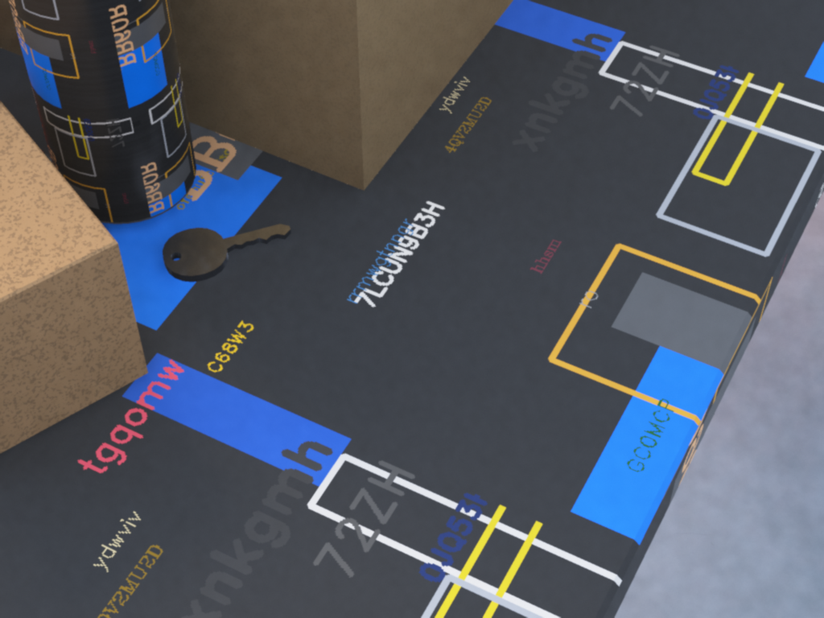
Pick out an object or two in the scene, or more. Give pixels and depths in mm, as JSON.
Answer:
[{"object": "key", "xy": [210, 250], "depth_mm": 545}]

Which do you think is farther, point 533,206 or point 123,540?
point 533,206

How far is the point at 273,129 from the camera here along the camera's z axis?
1.870ft

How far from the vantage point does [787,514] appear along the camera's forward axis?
1.429 m

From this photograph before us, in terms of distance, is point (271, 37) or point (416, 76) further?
point (416, 76)

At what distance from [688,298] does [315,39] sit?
16.3 centimetres

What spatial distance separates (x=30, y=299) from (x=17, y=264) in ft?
0.039

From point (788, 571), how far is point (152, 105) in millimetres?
1030

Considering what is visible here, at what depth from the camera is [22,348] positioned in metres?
0.464

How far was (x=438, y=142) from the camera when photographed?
0.586 meters

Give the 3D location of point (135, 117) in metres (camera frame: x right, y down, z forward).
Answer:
(-0.097, -0.067, 0.516)

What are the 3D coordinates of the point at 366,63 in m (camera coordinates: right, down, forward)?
(-0.016, -0.088, 0.525)

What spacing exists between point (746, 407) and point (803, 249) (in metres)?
0.238

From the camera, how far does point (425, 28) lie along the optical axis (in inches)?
22.16

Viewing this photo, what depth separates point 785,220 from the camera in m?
0.558

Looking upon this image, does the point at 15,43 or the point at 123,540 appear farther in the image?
the point at 15,43

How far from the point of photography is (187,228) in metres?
0.556

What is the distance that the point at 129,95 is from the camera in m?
0.507
